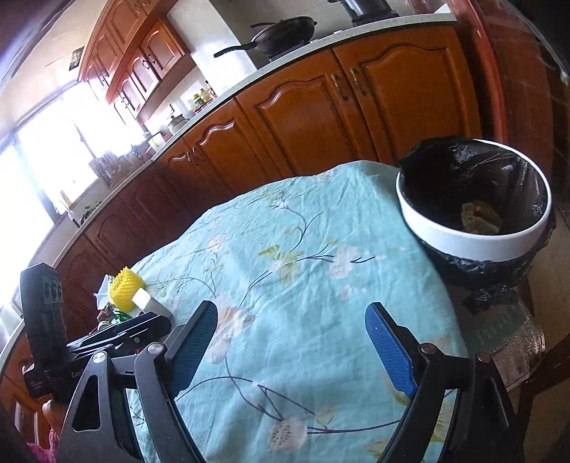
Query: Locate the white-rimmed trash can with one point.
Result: (463, 242)
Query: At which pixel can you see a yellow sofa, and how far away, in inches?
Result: Not visible
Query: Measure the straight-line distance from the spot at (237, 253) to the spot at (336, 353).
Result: Approximately 9.0 inches
